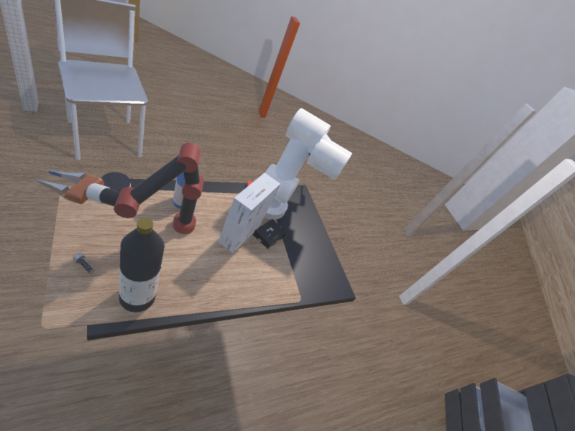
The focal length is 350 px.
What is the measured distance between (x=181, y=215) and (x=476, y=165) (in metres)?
2.144

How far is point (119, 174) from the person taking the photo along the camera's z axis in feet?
3.614

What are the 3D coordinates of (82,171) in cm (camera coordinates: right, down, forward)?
(-130.9, -28.2, 222.5)

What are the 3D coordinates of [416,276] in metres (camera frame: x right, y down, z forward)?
(0.996, 0.474, 2.692)

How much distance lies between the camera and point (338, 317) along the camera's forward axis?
2198mm

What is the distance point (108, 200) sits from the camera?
0.849 meters

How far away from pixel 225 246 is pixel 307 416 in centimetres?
116.2

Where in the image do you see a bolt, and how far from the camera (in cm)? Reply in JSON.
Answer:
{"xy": [83, 262], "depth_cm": 89.9}

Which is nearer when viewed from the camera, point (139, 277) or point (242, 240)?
point (139, 277)

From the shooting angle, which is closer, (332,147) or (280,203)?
(332,147)

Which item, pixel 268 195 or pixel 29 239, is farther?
pixel 29 239

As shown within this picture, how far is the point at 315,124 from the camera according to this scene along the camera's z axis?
3.534 feet

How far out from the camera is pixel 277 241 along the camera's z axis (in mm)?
1198

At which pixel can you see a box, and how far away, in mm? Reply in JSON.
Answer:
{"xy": [269, 233], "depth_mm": 1172}

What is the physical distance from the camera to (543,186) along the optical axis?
5.432 feet

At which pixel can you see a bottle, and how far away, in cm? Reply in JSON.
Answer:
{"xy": [140, 266], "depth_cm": 73.2}

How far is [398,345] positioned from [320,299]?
1.386m

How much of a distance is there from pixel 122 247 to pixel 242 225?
0.357m

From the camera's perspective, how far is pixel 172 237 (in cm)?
106.2

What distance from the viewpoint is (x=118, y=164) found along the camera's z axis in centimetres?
236.4
